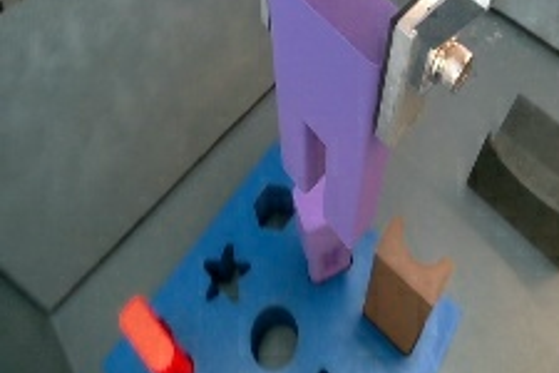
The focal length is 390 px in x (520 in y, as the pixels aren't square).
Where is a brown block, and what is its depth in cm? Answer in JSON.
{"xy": [403, 289], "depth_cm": 27.1}
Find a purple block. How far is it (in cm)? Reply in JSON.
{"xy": [329, 28], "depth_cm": 13.2}
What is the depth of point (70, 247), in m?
0.414
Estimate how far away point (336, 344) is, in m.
0.342
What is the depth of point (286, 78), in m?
0.173
